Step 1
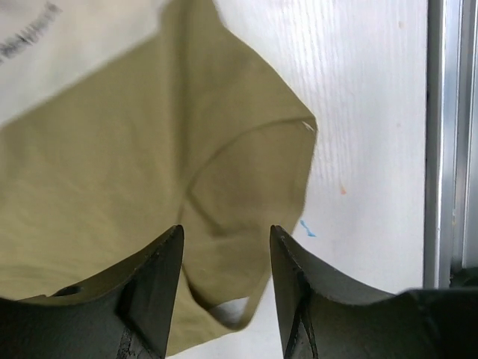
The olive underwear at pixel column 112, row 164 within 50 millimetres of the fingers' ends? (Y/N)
N
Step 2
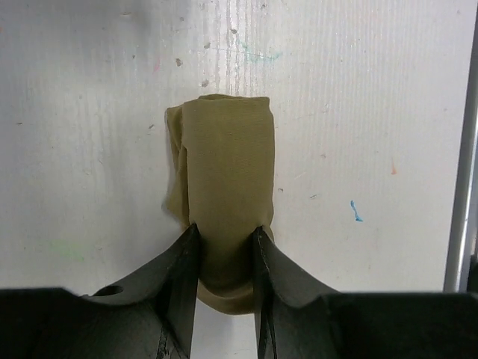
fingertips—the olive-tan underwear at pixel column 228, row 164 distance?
From the end effector fingertips to the olive-tan underwear at pixel column 228, row 164 it is 44 millimetres.
